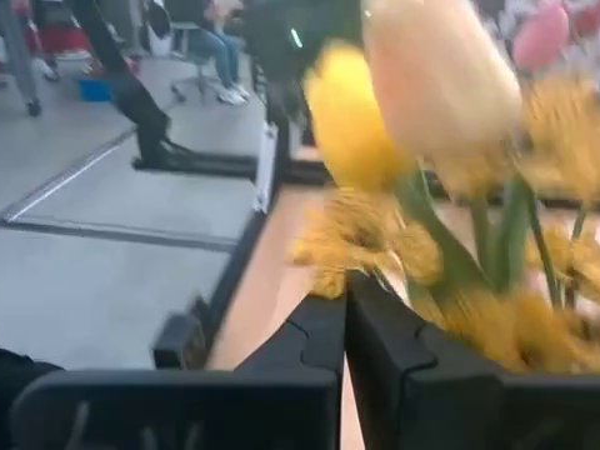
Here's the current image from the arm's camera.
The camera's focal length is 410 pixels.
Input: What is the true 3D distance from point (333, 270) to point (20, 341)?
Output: Approximately 5.5 feet
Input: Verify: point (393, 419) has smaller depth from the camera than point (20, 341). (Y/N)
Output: Y
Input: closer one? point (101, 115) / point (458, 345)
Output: Point (458, 345)
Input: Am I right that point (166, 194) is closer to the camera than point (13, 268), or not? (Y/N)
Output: N
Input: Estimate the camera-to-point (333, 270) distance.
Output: Approximately 0.3 feet
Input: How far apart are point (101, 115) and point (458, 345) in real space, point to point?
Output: Approximately 13.3 feet
